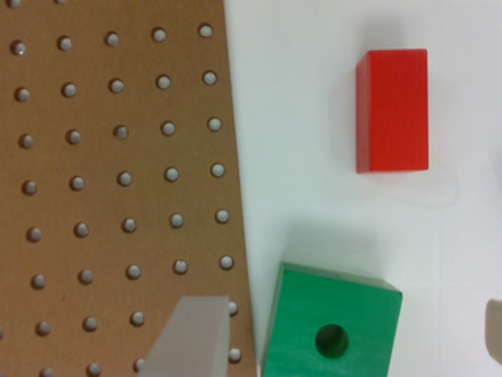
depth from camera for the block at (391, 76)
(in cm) That's 23.0 cm.
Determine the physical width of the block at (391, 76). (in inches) Somewhere near 1.4 in.
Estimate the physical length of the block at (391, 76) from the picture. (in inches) Somewhere around 2.2 in.
